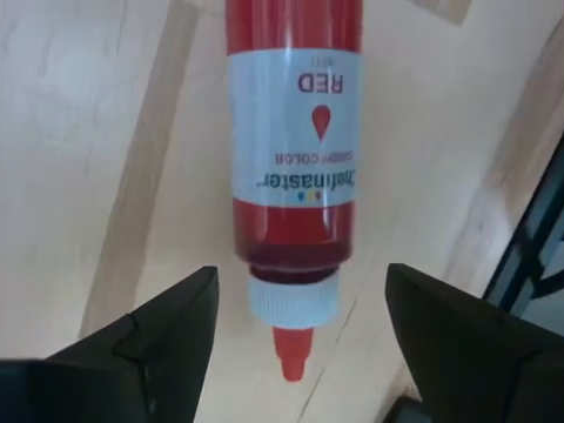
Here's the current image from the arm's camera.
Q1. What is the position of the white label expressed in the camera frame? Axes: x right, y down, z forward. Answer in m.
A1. (0.005, -0.030, 0.087)

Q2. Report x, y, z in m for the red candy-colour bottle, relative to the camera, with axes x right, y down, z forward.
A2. (0.005, -0.040, 0.084)

